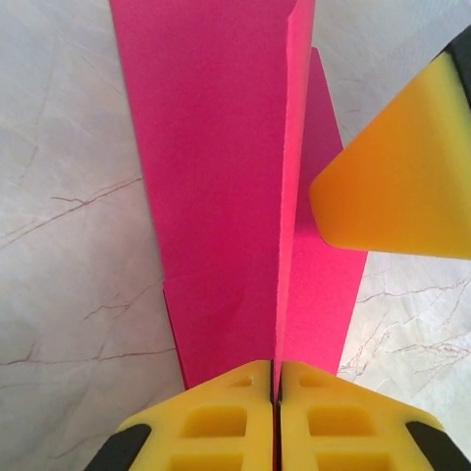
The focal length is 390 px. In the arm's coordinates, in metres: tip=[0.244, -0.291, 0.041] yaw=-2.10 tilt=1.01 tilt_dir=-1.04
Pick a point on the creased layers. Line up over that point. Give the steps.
Creased layers: pixel (221, 147)
Going straight down, the gripper lands at: (224, 383)
Gap right in the picture: about -0.009 m
Gap up in the picture: about 0.072 m
Picture right, in the arm's axes = (cos(yaw), sin(yaw)) = (cos(-2.10), sin(-2.10)) = (-0.505, -0.863)
Picture up, in the arm's axes = (-sin(yaw), cos(yaw)) = (0.863, -0.505)
Move = gap right * picture right + gap up * picture up = -0.009 * (-0.505, -0.863) + 0.072 * (0.863, -0.505) = (0.067, -0.029) m
Goal = tip + move = (0.244, -0.291) + (0.067, -0.029) = (0.311, -0.320) m
Length of the move = sqrt(0.067^2 + (-0.029)^2) = 0.073 m
Lined up before the move (within 0.02 m)? 0.073 >= 0.02, so no
